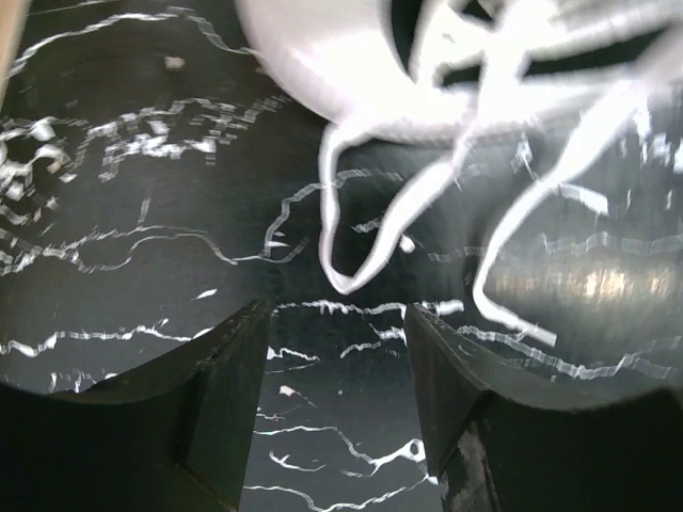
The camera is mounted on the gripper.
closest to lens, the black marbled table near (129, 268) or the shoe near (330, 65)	The shoe
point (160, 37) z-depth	17.5 cm
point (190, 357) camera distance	9.1 cm
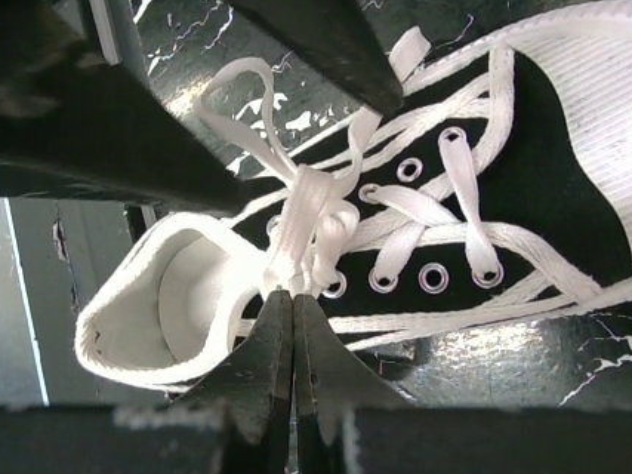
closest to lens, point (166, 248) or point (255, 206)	Point (255, 206)
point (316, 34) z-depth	11.1 cm
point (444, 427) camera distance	3.4 cm
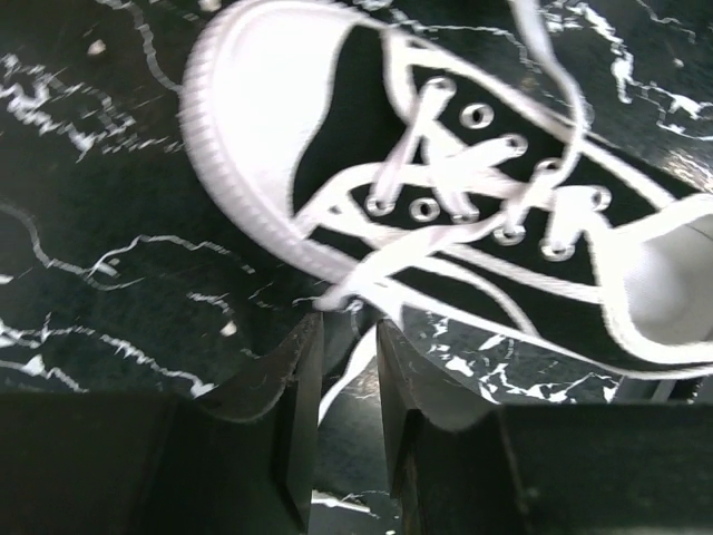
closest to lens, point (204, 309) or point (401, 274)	Point (401, 274)
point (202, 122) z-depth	14.4 cm
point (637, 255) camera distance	18.1 cm
